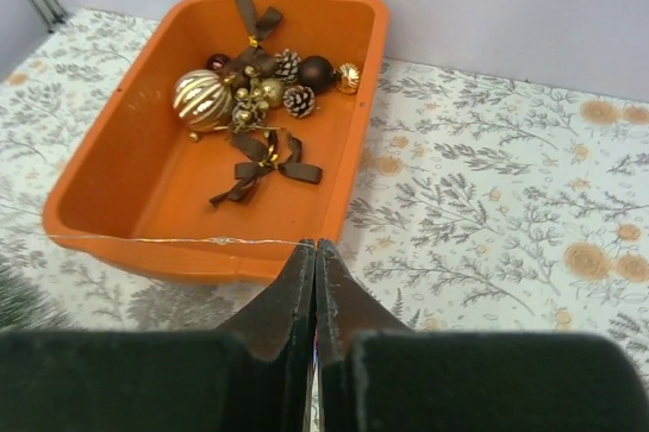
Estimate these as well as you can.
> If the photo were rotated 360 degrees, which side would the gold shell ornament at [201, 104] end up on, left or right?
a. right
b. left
b.
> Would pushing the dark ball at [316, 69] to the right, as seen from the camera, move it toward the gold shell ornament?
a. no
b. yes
a.
